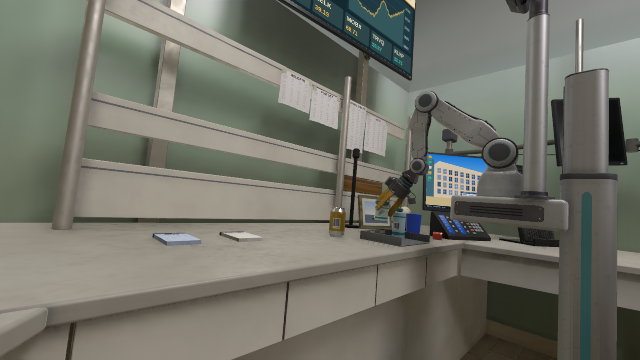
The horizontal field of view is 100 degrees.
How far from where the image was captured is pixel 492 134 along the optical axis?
952mm

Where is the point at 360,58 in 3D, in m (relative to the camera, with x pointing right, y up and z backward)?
(0.320, 0.960, -2.140)

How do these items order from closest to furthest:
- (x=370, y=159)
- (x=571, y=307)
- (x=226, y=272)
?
(x=226, y=272)
(x=571, y=307)
(x=370, y=159)

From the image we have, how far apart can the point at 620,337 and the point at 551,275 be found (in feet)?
3.381

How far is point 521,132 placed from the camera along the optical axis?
2030 millimetres

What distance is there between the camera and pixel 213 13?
1.340 metres

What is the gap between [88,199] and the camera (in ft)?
2.824

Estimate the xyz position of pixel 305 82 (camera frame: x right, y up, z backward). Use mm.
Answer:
(-80, 537, -1492)

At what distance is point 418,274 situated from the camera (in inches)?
40.47

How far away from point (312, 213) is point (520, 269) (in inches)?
39.88

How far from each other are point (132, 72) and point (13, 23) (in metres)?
0.330

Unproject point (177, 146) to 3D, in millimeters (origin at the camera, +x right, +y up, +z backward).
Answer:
(-646, 152, -1228)

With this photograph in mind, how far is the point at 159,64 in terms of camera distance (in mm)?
1161

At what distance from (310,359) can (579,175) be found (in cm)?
88.4

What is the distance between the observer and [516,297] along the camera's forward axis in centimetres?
194.2

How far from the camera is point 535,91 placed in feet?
2.446

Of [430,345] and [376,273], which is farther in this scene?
[430,345]

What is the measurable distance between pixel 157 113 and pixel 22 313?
85.0 cm

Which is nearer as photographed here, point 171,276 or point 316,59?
point 171,276

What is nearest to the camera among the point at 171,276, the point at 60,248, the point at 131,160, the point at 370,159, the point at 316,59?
the point at 171,276

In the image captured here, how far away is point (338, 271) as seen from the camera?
0.678 metres

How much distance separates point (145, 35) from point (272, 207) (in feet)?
3.017
